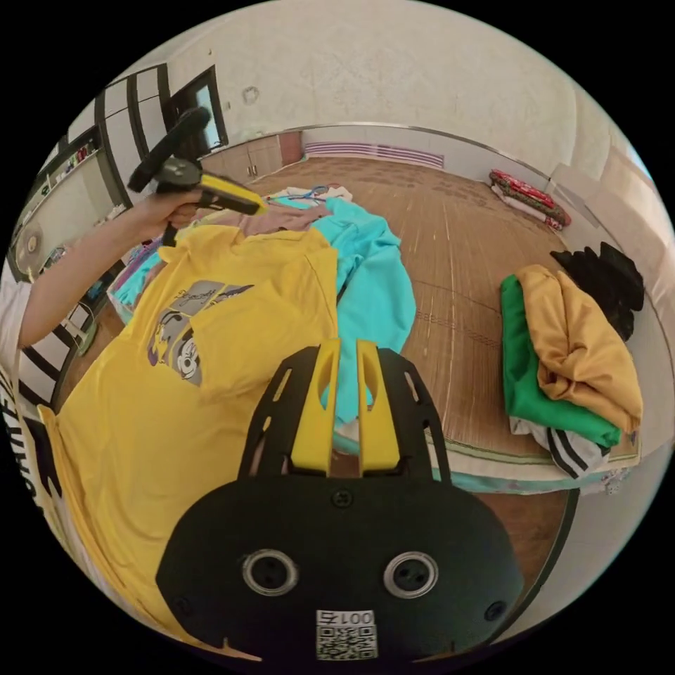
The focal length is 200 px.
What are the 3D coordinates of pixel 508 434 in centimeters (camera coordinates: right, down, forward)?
(23.4, 12.8, 19.7)

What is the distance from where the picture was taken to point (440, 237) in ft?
1.467

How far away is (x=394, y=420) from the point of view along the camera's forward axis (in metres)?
0.071

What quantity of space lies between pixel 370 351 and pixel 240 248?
14.51 inches

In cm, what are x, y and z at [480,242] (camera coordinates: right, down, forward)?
(40.8, -29.2, 44.6)

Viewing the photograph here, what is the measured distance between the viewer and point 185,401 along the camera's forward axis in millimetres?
193

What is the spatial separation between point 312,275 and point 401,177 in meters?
1.063

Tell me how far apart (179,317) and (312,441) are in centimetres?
31.9

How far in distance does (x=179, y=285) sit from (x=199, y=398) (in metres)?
0.239

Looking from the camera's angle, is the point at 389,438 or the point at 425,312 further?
the point at 425,312

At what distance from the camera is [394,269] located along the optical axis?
281 millimetres

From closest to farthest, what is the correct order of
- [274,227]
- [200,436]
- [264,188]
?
[200,436]
[274,227]
[264,188]

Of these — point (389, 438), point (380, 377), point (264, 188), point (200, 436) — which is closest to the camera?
point (389, 438)

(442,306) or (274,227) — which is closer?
(442,306)

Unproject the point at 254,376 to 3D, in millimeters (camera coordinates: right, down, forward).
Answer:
(-96, 37, 205)

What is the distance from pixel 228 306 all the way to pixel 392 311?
0.237 meters

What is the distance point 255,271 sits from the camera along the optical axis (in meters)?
0.294

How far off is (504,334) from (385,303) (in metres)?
0.213

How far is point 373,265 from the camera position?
29.2 cm

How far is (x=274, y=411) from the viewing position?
0.073 metres

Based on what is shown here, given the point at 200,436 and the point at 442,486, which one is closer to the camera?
the point at 442,486

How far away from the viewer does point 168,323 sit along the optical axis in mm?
244

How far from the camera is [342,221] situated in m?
0.375
